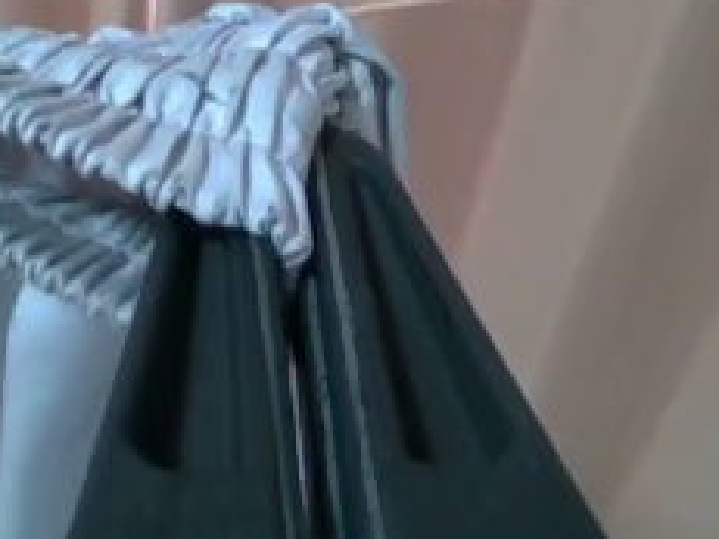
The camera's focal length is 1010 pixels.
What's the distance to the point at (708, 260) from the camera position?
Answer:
0.715 m
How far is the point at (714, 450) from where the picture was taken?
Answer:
0.798 m
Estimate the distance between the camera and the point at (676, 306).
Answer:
0.743 m
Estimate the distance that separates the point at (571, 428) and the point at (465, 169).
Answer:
0.236 m
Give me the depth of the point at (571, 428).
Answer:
0.838 m
